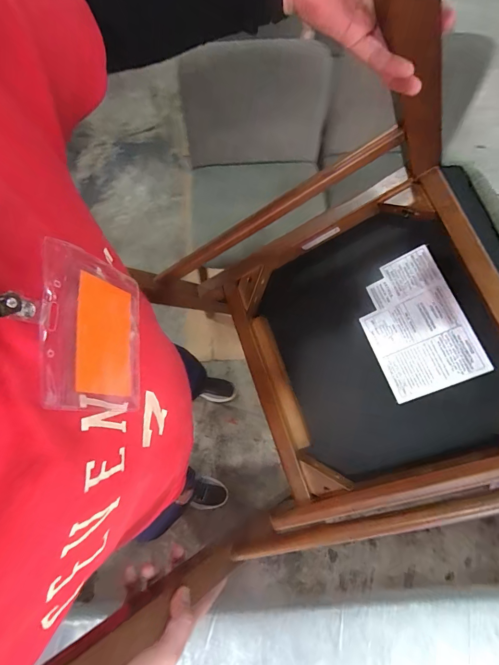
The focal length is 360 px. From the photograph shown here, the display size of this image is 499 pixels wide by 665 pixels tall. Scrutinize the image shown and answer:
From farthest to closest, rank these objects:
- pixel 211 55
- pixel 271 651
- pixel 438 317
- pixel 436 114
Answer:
pixel 211 55, pixel 271 651, pixel 438 317, pixel 436 114

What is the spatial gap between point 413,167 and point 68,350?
0.489 m

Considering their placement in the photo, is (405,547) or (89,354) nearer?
(89,354)

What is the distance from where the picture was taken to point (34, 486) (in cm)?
18.0

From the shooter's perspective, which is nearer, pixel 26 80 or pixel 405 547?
pixel 26 80

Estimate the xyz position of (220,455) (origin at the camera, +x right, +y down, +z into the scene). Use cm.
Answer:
(-11.0, 46.5, 135.1)

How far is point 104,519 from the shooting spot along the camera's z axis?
0.233m

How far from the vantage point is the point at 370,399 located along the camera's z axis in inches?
23.53

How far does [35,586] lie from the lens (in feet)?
0.639

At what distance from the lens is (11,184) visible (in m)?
0.201

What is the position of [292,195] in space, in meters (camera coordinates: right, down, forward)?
(0.056, -0.180, 0.472)

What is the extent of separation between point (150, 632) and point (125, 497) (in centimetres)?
19.4

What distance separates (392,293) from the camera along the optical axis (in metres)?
0.543

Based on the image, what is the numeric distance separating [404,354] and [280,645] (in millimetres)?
525

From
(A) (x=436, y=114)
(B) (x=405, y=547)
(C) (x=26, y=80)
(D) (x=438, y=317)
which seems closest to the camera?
(C) (x=26, y=80)

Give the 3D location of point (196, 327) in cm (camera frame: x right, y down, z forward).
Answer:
(-22.7, -2.0, 154.8)

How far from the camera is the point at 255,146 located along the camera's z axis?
129.1cm

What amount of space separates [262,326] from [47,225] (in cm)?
42.9

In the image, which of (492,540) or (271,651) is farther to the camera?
(492,540)

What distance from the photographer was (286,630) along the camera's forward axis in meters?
0.604

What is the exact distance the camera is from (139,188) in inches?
73.25

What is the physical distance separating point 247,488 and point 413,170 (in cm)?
122.8

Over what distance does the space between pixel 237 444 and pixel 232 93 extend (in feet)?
4.011
